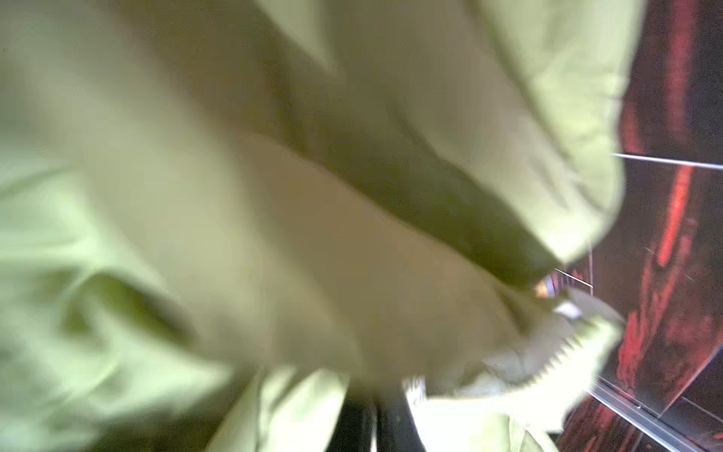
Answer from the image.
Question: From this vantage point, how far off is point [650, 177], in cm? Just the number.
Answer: 19

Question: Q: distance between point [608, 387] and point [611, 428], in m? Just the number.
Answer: 0.08

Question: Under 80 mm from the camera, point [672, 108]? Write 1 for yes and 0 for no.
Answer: 0

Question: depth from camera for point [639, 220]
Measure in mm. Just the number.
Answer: 222

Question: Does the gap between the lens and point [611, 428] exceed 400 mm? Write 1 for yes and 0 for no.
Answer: 1

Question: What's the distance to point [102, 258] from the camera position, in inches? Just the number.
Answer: 3

